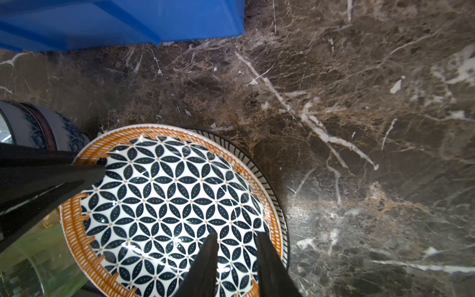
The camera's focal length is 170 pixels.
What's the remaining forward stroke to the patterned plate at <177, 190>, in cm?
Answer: Estimated 7.4 centimeters.
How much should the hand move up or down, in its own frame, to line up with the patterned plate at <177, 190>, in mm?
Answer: Move the gripper 27 millimeters down.
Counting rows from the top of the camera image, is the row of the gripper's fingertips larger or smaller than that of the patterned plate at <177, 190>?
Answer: The row number is larger for the gripper's fingertips.
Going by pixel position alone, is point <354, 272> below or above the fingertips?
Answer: In the camera image, point <354, 272> is below the fingertips.
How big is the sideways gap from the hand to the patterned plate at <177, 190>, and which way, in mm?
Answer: It comes to 60 millimeters to the left.
